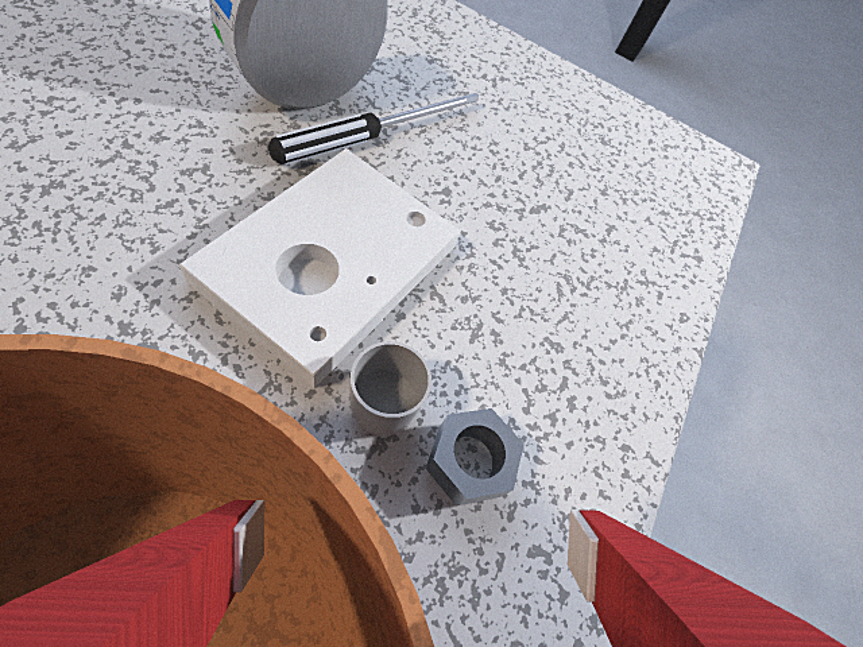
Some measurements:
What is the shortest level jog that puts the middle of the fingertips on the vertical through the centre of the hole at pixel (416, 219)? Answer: 0.148 metres.
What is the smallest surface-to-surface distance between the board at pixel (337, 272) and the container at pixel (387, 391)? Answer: 0.011 metres.
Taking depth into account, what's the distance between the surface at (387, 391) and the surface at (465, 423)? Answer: 0.037 metres.
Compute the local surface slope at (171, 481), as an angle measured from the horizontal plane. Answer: 73 deg.
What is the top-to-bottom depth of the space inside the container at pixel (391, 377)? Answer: 0.024 metres.
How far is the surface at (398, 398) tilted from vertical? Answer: 90 deg.
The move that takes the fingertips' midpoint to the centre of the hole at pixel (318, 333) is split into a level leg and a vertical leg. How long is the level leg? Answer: 0.086 metres.
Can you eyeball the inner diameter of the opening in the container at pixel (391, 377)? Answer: 0.028 metres.
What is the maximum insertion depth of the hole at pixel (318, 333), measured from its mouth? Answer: 0.005 metres.
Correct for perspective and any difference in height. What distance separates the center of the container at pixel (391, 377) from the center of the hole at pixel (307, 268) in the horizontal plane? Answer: 0.066 metres.
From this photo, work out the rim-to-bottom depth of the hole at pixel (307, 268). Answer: 0.012 metres.
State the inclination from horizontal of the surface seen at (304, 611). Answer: 0 deg.
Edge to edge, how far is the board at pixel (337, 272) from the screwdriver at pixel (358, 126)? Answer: 0.010 metres.
